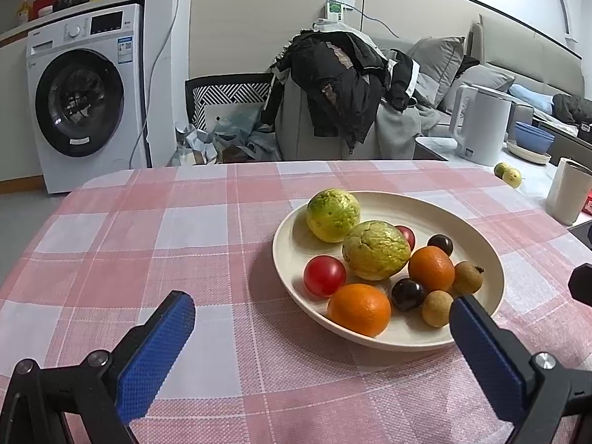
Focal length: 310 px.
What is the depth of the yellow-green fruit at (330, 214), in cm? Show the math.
True size ≈ 4.8 cm
Endpoints: (313, 234), (350, 194)
Size in pixels = √((350 - 313)² + (234 - 194)²) = 54 px
Depth = focal length × true size / size in pixels = 310 × 4.8 / 54 = 27.6 cm
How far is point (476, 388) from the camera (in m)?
0.155
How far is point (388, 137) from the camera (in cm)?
117.7
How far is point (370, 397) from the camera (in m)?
0.156
